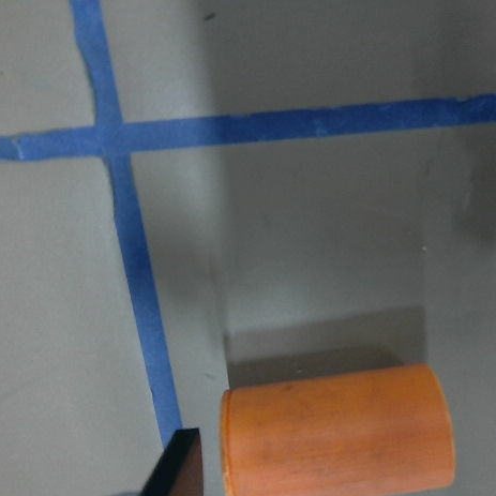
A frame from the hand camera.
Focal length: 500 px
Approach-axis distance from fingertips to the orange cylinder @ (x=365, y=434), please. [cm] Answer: around 1.0 cm
